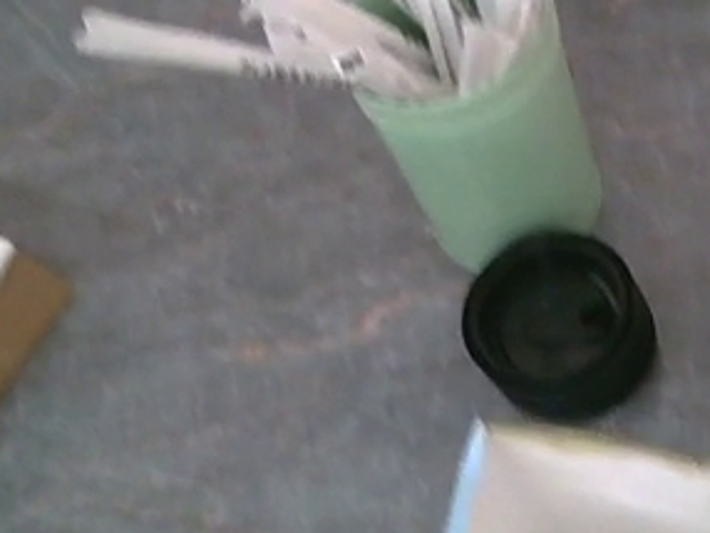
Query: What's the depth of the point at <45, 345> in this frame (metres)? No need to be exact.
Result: In camera coordinates, the point at <45, 345> has a depth of 0.66 metres.
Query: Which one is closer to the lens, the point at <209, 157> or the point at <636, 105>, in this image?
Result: Measured from the camera, the closer of the point at <209, 157> and the point at <636, 105> is the point at <636, 105>.
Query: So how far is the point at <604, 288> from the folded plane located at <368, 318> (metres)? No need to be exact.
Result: I don't see the folded plane anywhere in the frame.
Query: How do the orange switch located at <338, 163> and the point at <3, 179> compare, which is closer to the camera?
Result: I'd need a view that shows the orange switch, and this one doesn't.
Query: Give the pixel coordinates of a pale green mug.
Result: <490, 157>
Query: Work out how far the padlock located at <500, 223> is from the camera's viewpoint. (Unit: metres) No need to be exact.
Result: This photo doesn't show any padlock.
